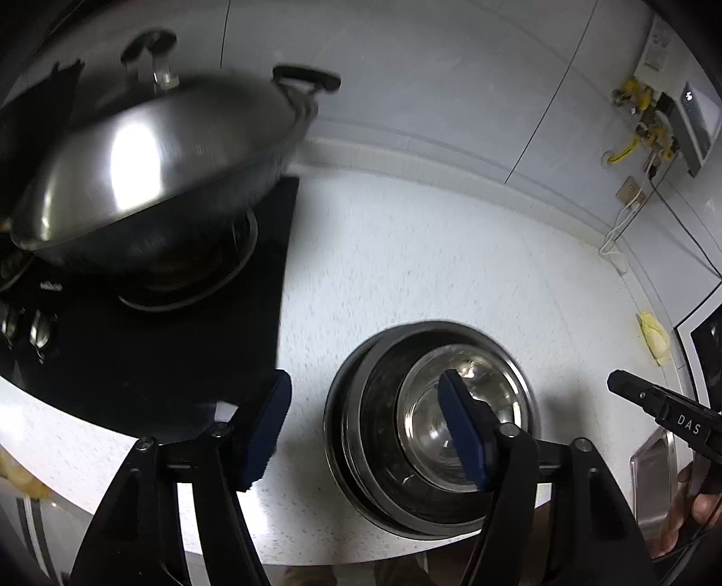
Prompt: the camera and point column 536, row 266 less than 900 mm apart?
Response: Yes

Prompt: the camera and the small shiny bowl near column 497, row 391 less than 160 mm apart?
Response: No

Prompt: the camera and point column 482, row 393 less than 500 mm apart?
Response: Yes

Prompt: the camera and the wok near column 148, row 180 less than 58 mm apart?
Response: No

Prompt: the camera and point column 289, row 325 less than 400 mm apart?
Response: Yes

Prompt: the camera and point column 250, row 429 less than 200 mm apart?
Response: Yes

